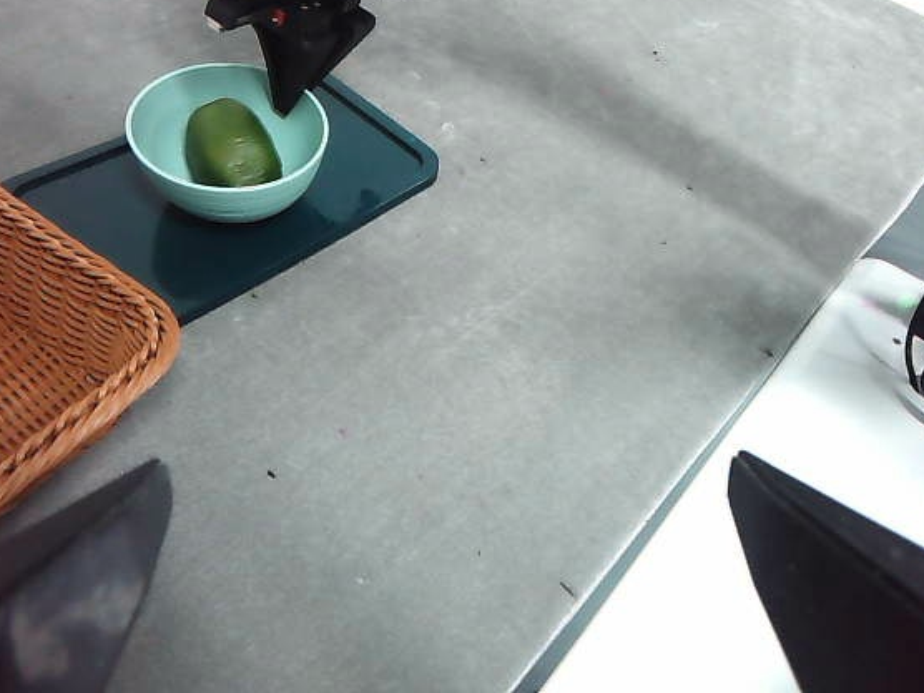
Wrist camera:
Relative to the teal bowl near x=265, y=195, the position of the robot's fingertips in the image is lower.
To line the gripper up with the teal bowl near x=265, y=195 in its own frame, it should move 11.7cm left and 3.4cm down.
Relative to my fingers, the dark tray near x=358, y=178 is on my left.
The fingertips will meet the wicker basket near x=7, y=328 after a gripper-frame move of 25.0cm left, 9.5cm down and 28.6cm forward.
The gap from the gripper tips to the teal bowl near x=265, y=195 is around 37.2cm.
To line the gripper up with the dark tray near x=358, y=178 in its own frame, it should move 7.0cm left and 4.1cm down.
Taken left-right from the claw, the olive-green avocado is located 14.3cm left.
